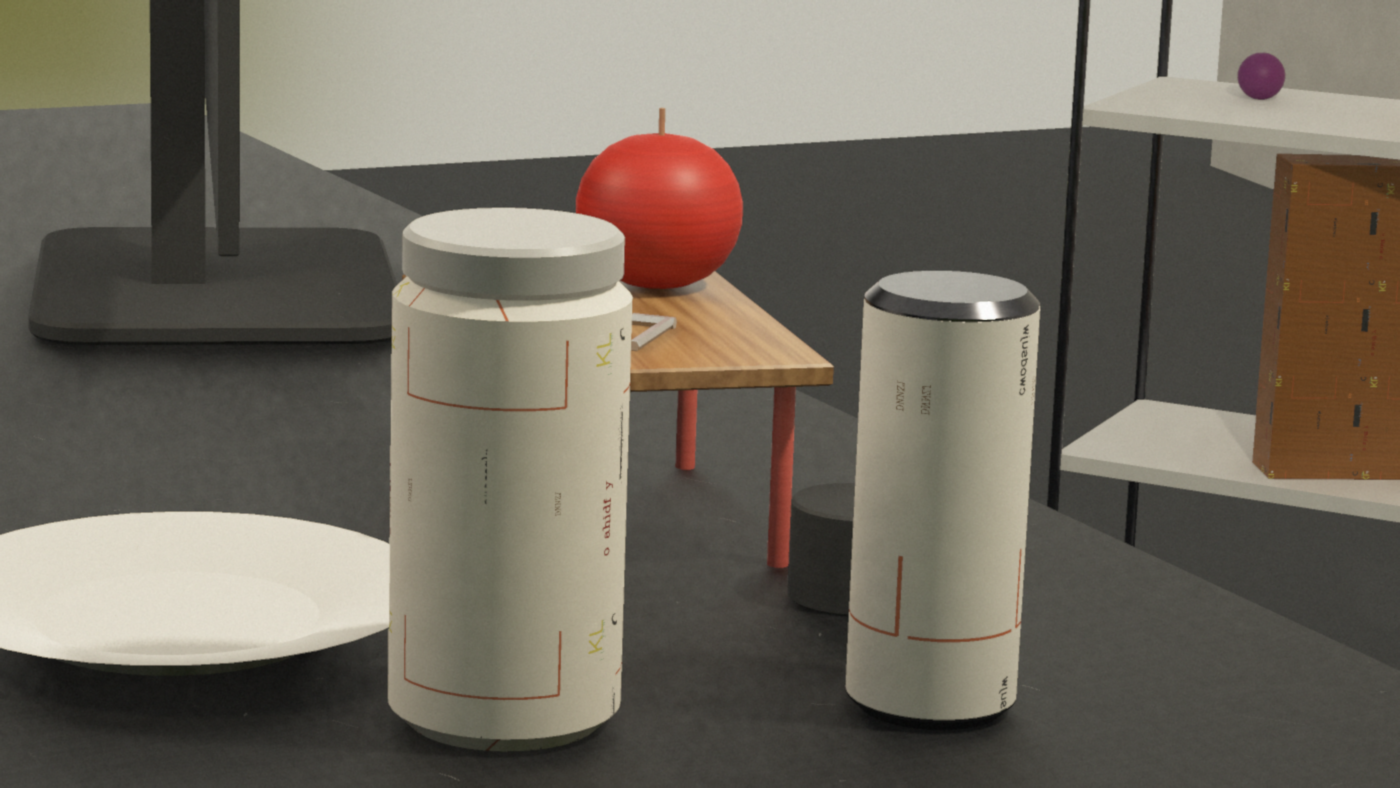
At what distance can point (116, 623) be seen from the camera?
104.5 cm

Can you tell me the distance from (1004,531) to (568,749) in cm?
14.7

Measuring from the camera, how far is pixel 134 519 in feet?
3.69

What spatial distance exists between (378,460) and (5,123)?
0.81 metres

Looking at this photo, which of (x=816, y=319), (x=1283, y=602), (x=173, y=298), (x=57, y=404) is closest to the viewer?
(x=57, y=404)

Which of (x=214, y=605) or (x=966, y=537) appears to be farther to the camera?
(x=214, y=605)

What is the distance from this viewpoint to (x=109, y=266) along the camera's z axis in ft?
5.07

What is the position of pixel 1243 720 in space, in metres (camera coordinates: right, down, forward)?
(0.169, 0.102, 1.003)

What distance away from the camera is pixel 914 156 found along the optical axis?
6.31m

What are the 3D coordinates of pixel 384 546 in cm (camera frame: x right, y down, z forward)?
(-10.8, 5.2, 110.1)

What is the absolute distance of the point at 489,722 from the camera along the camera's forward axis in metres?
0.95

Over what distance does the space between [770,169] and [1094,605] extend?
5029 millimetres

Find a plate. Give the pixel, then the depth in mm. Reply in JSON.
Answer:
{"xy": [188, 591], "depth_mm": 1080}

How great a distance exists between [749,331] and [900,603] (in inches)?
8.21

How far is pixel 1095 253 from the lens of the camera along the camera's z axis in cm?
544.3

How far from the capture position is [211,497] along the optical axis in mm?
1204

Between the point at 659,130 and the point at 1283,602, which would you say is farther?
the point at 1283,602

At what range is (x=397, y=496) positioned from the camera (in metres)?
0.95

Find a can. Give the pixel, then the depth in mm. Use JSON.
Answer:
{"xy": [941, 498], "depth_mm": 963}
